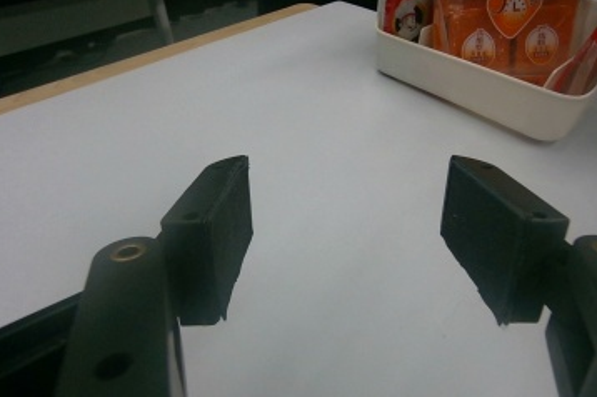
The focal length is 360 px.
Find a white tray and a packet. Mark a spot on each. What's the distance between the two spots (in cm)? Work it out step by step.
White tray: at (541, 112), depth ≈ 31.0 cm
Packet: at (509, 34), depth ≈ 34.6 cm
Gap across the image ≈ 8.4 cm
Depth gap = 34.6 − 31.0 = 3.6 cm
Total distance = √(gap across the image² + depth gap²) = √(8.4² + 3.6²) = 9.1 cm
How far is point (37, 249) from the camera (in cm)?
23.0
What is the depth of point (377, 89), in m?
0.399
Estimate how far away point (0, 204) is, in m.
0.256
